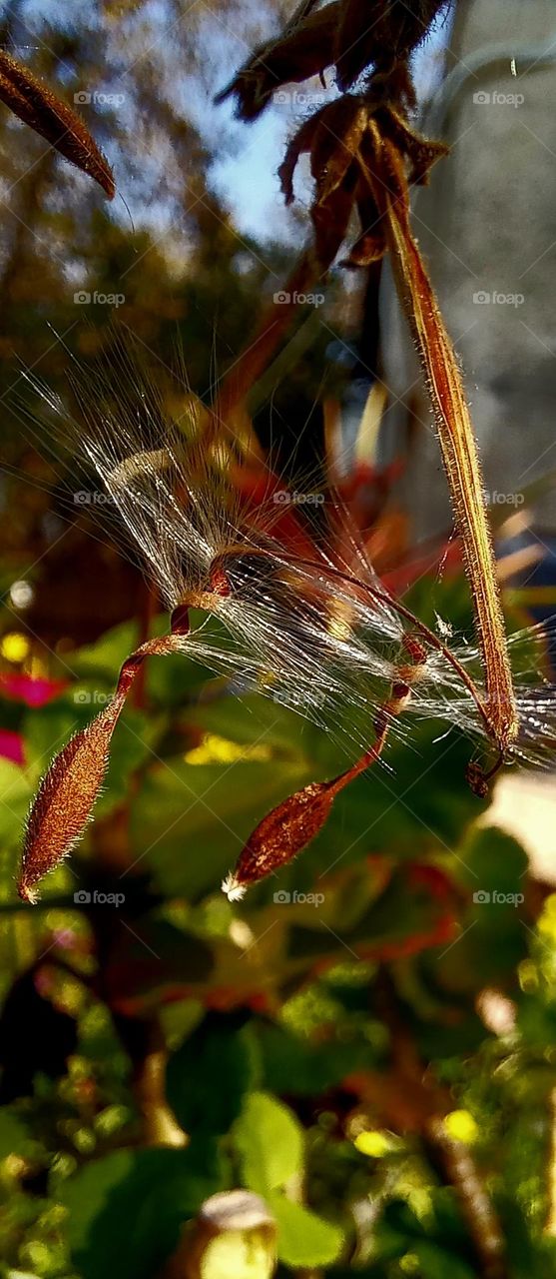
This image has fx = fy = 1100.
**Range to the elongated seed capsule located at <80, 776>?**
~42 millimeters

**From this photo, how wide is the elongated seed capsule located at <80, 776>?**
~2 millimeters

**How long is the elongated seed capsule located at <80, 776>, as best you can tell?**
~13 millimeters

